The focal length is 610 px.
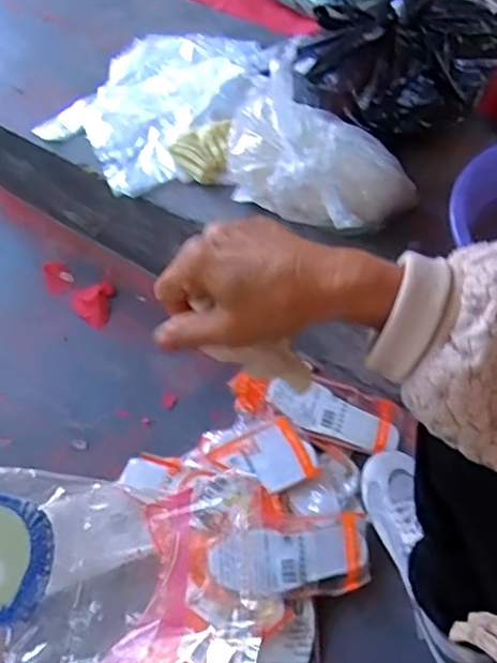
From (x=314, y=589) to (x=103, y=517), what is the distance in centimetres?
48.7

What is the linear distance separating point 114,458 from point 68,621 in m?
0.556

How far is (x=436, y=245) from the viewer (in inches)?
30.15

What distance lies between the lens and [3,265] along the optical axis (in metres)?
0.940

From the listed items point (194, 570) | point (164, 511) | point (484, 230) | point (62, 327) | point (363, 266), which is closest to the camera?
point (164, 511)

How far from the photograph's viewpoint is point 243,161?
0.707 m

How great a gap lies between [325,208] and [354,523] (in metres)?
0.369

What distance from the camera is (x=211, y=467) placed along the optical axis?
0.735 m

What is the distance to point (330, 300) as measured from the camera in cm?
31.1

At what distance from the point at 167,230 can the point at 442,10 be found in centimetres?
45.9

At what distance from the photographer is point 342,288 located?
308mm

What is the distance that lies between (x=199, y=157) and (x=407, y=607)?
1.966 ft

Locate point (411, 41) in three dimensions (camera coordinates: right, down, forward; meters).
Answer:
(0.210, -0.373, 0.759)

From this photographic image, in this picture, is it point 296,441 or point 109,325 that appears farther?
point 109,325

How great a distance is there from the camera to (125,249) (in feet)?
3.050

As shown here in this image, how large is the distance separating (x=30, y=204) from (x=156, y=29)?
359 mm

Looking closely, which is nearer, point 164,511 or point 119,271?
point 164,511

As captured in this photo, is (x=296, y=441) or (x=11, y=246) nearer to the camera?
(x=296, y=441)

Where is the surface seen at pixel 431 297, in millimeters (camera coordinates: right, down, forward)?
(93, -17, 304)

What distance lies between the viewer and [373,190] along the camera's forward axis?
2.272 ft

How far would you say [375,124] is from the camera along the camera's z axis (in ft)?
2.544

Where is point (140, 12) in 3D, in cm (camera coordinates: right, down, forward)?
(-18.5, -54.7, 102.2)

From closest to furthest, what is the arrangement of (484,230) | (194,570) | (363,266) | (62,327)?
(363,266), (194,570), (484,230), (62,327)
